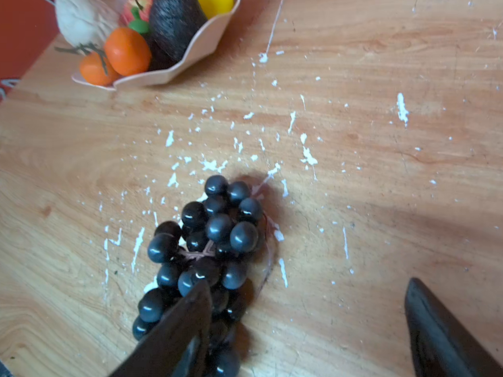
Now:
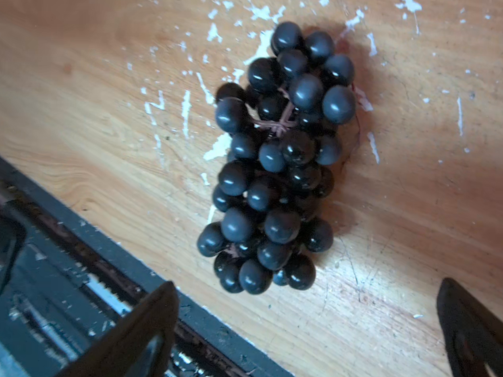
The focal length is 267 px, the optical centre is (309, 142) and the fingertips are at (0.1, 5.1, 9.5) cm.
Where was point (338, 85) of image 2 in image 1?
[244, 221]
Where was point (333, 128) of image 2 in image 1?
[240, 256]
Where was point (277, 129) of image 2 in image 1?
[198, 259]
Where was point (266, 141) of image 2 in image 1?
[186, 269]
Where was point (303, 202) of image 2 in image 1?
[211, 327]
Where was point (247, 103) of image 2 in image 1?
[181, 237]
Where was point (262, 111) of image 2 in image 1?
[190, 244]
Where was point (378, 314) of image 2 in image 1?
out of view
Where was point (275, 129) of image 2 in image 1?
[198, 259]
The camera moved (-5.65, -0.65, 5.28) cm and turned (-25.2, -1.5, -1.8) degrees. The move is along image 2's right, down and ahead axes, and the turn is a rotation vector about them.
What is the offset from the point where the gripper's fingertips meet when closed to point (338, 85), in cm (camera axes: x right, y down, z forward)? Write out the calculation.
Match in image 1: (244, 221)
Lens distortion: small
With the camera's turn undone = (244, 221) rotated by (25.2, 1.5, 1.8) degrees = (253, 99)
Disparity in x = 253 - 338 = -85 px
Pixels from centre = 253 - 309 = -56 px
Depth = (focal length × move right - pixels from centre × move ahead) / disparity = (267 × (-5.65) - (-56) × 5.28) / (-85) = (-1508.55 - (-295.68)) / (-85) = -1212.87 / (-85) = 14.3 cm
Right of the camera ≈ 1.5 cm
Down from the camera ≈ -2.8 cm
From the fingertips = (right, down, depth) - fingertips = (1.5, -2.8, 14.3) - (0.1, 5.1, 9.5) = (1.4, -7.9, 4.8) cm
Would closing now pinch that exact spot? no
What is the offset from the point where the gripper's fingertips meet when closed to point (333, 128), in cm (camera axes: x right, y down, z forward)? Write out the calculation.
Match in image 1: (240, 256)
Lens distortion: small
With the camera's turn undone = (240, 256) rotated by (25.2, 1.5, 1.8) degrees = (251, 130)
Disparity in x = 251 - 333 = -82 px
Pixels from centre = 251 - 309 = -58 px
Depth = (focal length × move right - pixels from centre × move ahead) / disparity = (267 × (-5.65) - (-58) × 5.28) / (-82) = (-1508.55 - (-306.24)) / (-82) = -1202.31 / (-82) = 14.7 cm
Right of the camera = (x - centre x) × depth / focal length = (333 - 309) × 14.7 / 267 = 1.3 cm
Down from the camera = (y - centre y) × depth / focal length = (128 - 142) × 14.7 / 267 = -0.8 cm
From the fingertips = (right, down, depth) - fingertips = (1.3, -0.8, 14.7) - (0.1, 5.1, 9.5) = (1.2, -5.9, 5.2) cm
Would closing now pinch that exact spot? no
